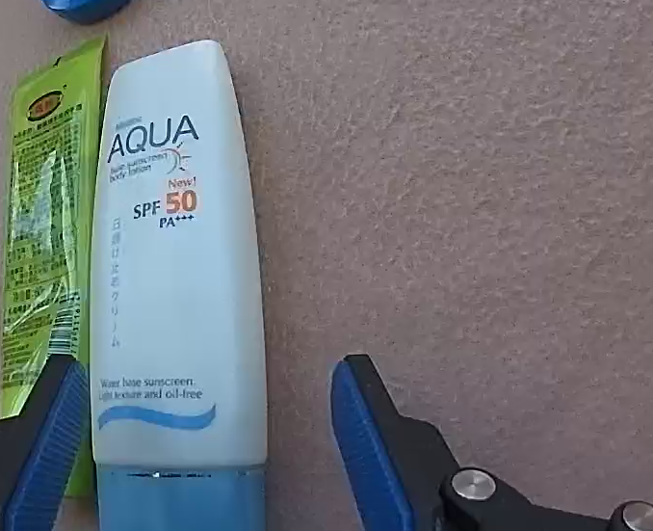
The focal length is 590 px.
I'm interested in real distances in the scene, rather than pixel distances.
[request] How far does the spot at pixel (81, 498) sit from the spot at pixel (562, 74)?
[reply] 0.181 meters
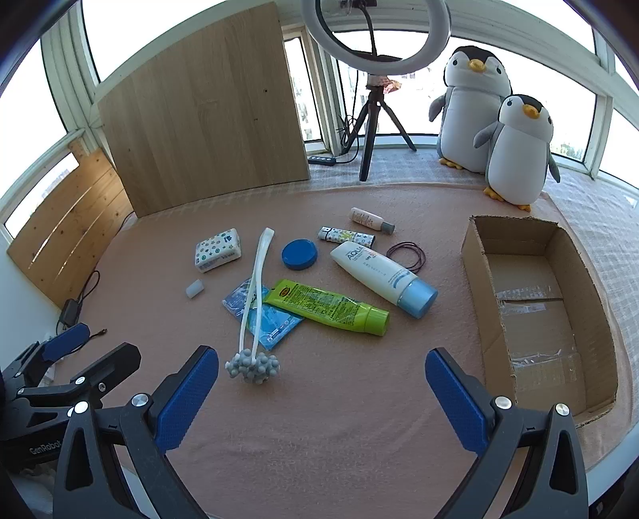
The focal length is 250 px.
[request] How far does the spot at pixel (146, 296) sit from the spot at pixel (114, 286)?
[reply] 0.157 meters
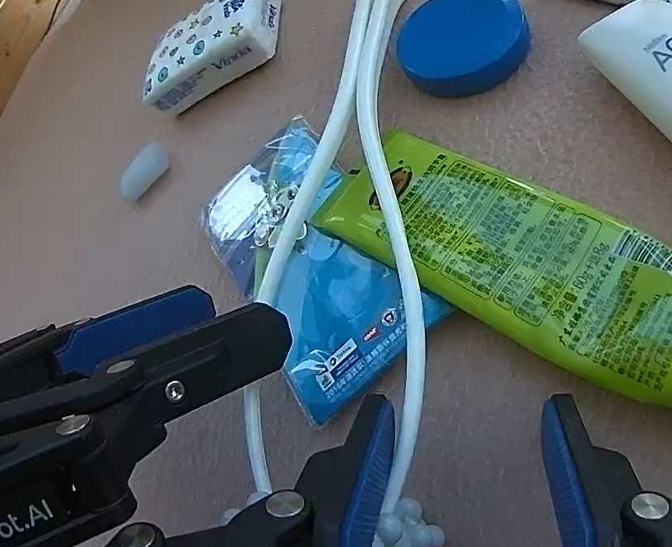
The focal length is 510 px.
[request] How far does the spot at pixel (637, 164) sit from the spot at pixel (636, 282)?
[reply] 0.046 meters
